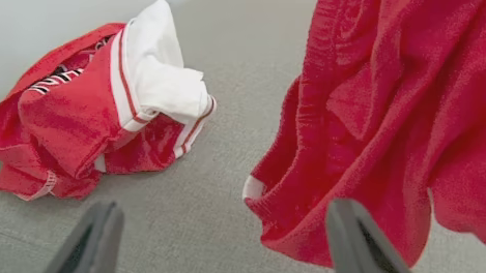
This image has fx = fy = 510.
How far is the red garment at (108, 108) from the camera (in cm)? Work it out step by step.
True size ≈ 16.3 cm
Endpoints: (1, 160), (191, 69)
Apparent size = sqrt((191 - 1)^2 + (160 - 69)^2) = 211 px
Depth = focal length * true size / apparent size = 510 * 16.3 / 211 = 39.4 cm
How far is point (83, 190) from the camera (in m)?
0.382
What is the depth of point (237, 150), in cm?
44.7
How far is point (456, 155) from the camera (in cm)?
19.6
